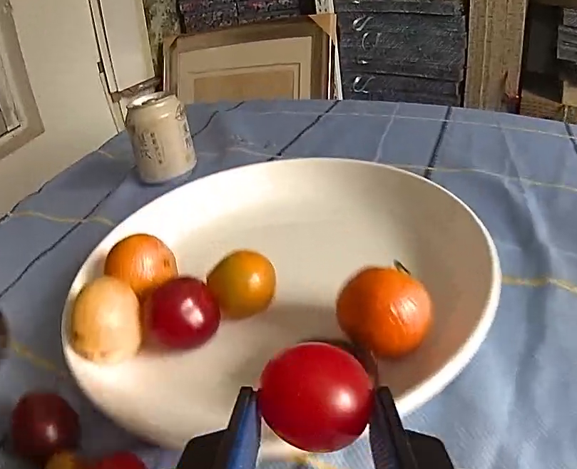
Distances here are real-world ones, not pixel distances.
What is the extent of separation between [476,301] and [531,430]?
7.0 cm

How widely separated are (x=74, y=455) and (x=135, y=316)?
0.256ft

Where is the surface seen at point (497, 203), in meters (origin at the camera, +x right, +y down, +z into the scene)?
(0.173, -0.030, 0.336)

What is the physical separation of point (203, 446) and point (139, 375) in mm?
144

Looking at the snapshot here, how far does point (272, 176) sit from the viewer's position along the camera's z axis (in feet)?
1.16

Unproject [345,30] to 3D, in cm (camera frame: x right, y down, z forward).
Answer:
(16.7, -64.3, 125.6)

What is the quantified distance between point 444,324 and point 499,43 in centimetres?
116.5

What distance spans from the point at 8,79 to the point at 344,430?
4.917 ft

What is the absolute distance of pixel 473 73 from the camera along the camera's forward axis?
1.15 m

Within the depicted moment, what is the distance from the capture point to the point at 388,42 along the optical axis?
1.21 metres

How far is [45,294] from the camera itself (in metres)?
0.32

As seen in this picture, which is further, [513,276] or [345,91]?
[345,91]

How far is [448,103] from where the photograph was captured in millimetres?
1237

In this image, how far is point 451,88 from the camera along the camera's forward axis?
120.3 cm

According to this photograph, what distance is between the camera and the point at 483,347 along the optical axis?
0.703 ft

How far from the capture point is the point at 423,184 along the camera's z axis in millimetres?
299

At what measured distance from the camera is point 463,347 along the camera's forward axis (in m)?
0.17

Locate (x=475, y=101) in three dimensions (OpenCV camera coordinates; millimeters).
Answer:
(551, -415, 1192)

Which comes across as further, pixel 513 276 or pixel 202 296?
pixel 513 276

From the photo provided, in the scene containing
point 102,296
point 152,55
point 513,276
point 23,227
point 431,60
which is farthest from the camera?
point 152,55

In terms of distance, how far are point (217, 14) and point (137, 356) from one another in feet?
5.02

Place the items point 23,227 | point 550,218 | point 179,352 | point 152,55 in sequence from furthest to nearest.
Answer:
1. point 152,55
2. point 23,227
3. point 550,218
4. point 179,352

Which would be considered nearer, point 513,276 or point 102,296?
point 102,296
